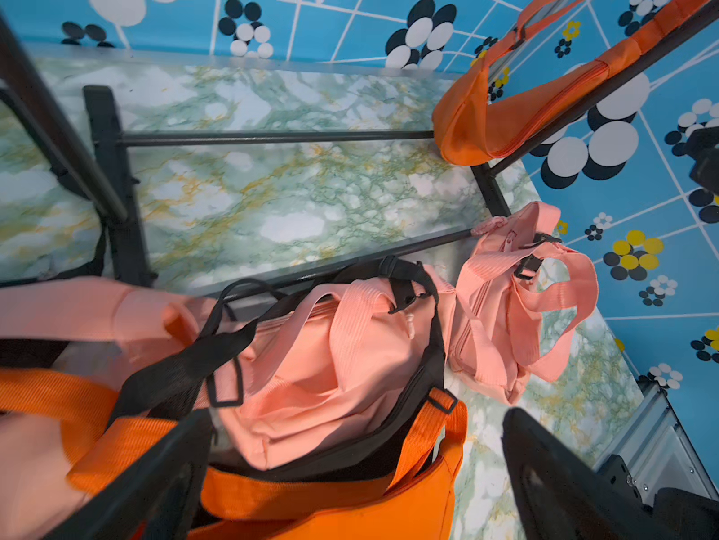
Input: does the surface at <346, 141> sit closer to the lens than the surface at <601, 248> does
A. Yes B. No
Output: A.
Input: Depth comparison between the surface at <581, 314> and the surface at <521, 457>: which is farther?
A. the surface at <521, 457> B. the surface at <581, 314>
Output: B.
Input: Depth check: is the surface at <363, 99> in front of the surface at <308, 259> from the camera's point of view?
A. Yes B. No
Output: B.
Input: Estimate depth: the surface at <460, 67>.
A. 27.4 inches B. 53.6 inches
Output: A.
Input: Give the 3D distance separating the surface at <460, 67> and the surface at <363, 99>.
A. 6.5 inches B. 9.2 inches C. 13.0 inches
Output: C.
